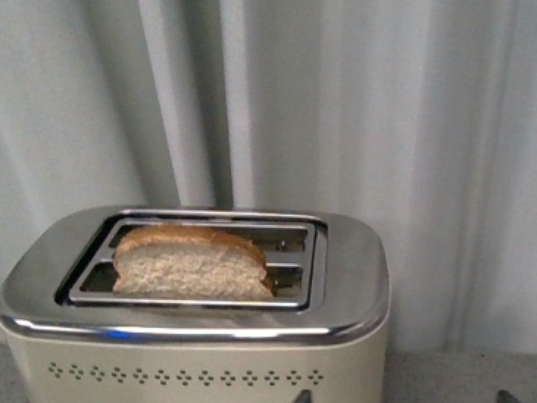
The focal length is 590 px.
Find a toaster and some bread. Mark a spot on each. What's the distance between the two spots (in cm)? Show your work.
Toaster: pixel (155, 391), depth ≈ 36.3 cm
Bread: pixel (171, 261), depth ≈ 35.1 cm
Gap in the image plane ≈ 8.2 cm
Depth gap = 36.3 - 35.1 = 1.2 cm
Distance = √(gap in the image plane² + depth gap²) = √(8.2² + 1.2²) = 8.3 cm
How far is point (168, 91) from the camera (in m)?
0.466
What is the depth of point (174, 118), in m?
0.479
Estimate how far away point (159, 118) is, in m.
0.496
